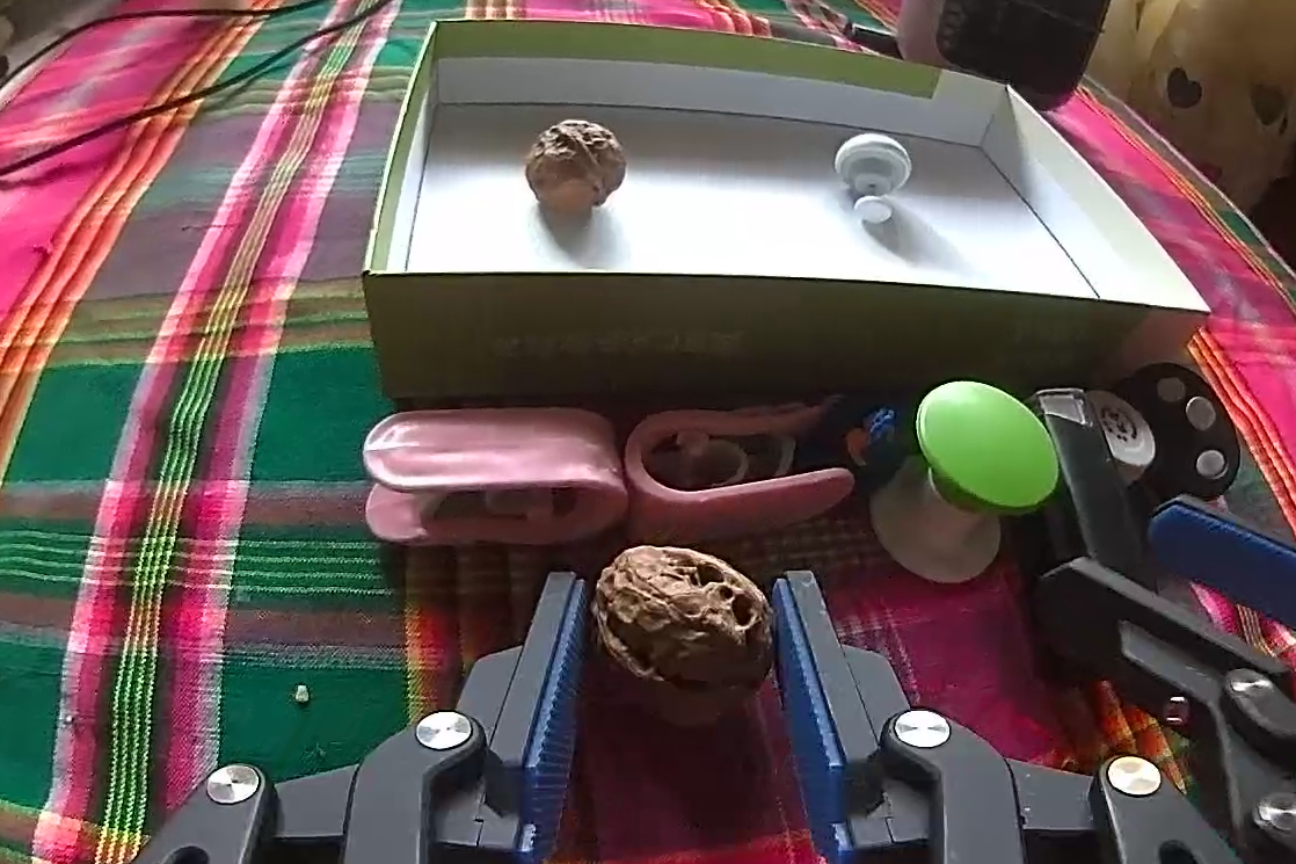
the pink clip at (457, 473) long side: 4 centimetres
